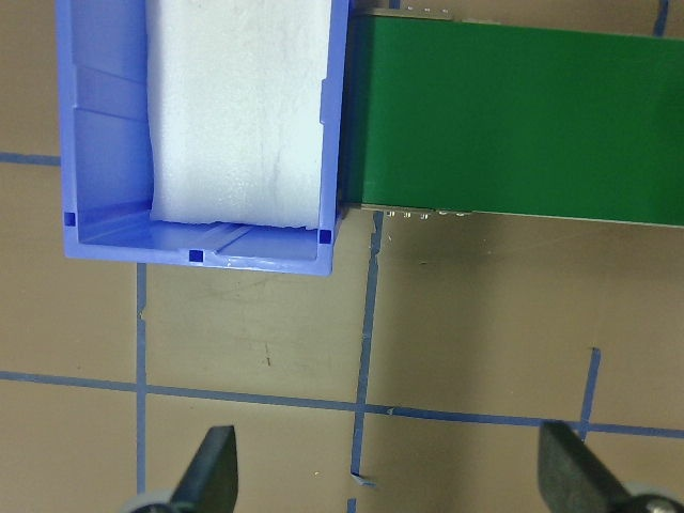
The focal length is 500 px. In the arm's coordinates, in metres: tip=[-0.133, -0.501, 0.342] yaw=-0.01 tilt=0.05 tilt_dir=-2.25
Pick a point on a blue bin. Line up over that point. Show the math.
Blue bin: pixel (108, 175)
Going straight down, the gripper lands at: (369, 263)
Error right in the image ≈ -0.211 m
Error up in the image ≈ 0.091 m
Image right, in the arm's axes = (cos(yaw), sin(yaw)) = (cos(-0.01), sin(-0.01)) = (1.000, -0.010)
Image up, in the arm's axes = (-sin(yaw), cos(yaw)) = (0.010, 1.000)
Move = error right * image right + error up * image up = -0.211 * (1.000, -0.010) + 0.091 * (0.010, 1.000) = (-0.210, 0.093) m
New position = tip + move = (-0.133, -0.501) + (-0.210, 0.093) = (-0.343, -0.408) m
Distance to move = sqrt((-0.210)^2 + 0.093^2) = 0.230 m
Lined up already (within 0.02 m)? 0.230 >= 0.02, so no
